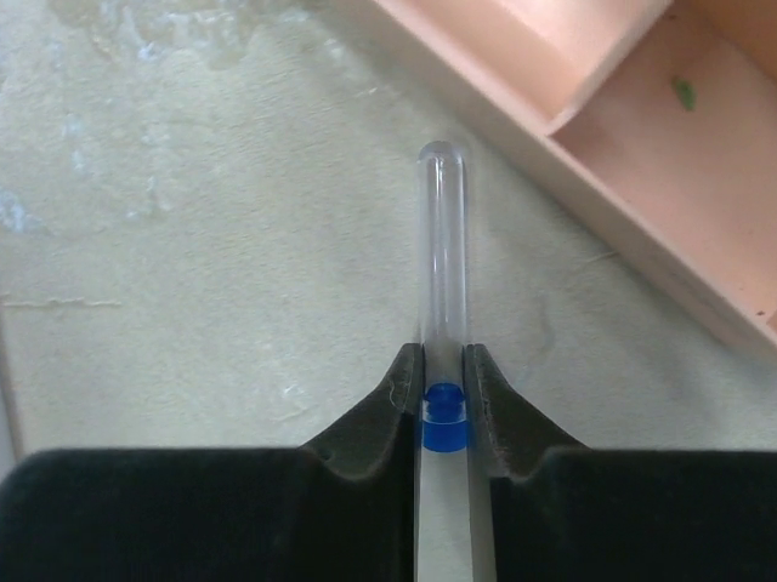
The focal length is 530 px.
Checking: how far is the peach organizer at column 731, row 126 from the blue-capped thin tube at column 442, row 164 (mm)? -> 79 millimetres
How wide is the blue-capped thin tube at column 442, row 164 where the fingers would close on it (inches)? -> 0.5 inches
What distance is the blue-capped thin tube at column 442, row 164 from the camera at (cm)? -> 14.7 centimetres
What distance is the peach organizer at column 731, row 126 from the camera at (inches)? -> 5.6 inches
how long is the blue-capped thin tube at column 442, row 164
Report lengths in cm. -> 8.3 centimetres
